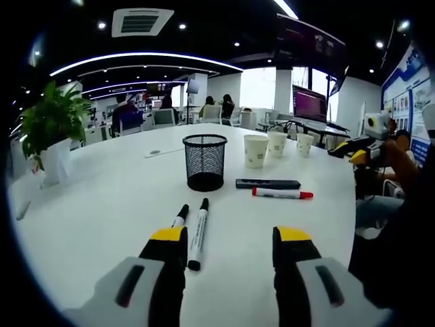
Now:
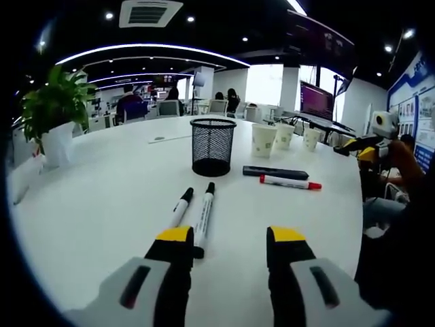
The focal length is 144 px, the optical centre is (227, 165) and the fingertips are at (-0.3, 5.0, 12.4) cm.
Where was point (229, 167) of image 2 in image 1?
[222, 181]
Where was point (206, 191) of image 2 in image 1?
[200, 208]
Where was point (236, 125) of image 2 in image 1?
[227, 140]
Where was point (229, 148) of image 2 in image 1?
[221, 163]
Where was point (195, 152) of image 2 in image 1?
[189, 169]
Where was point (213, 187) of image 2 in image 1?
[207, 202]
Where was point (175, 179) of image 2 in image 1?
[171, 194]
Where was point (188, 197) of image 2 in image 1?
[184, 214]
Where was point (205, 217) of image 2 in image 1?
[200, 233]
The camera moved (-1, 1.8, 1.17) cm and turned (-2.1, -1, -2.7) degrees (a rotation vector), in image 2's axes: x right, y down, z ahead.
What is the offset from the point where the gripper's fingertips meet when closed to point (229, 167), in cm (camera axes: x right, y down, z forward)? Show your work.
Same point in image 1: (222, 181)
Lens distortion: small
With the camera's turn undone = (222, 181) rotated by (2.1, 1, 2.7) degrees = (224, 175)
Parallax in y = 175 - 167 = 8 px, too small to triangulate
Depth: about 29.9 cm
Right of the camera = (x - centre x) * depth / focal length = (229 - 227) * 29.9 / 144 = 0.4 cm
Down from the camera = (y - centre y) * depth / focal length = (167 - 165) * 29.9 / 144 = 0.4 cm
From the fingertips = (right, down, depth) - fingertips = (0.4, 0.4, 29.9) - (-0.3, 5.0, 12.4) = (0.7, -4.6, 17.5) cm
Would closing now pinch that exact spot? no
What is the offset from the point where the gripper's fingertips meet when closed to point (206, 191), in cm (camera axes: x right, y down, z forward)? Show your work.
Same point in image 1: (200, 208)
Lens distortion: small
With the camera's turn undone = (200, 208) rotated by (2.1, 1, 2.7) degrees = (201, 201)
Parallax in y = 201 - 191 = 10 px
Pixels from centre = 201 - 165 = 36 px
Depth = (focal length * move down - pixels from centre * move ahead) / parallax = (144 * 1.8 - 36 * 1.17) / 10 = (259.2 - 42.12) / 10 = 217.08 / 10 = 21.7 cm
Right of the camera = (x - centre x) * depth / focal length = (206 - 227) * 21.7 / 144 = -3.2 cm
Down from the camera = (y - centre y) * depth / focal length = (191 - 165) * 21.7 / 144 = 3.9 cm
From the fingertips = (right, down, depth) - fingertips = (-3.2, 3.9, 21.7) - (-0.3, 5.0, 12.4) = (-2.9, -1.1, 9.3) cm
Would closing now pinch that exact spot? no
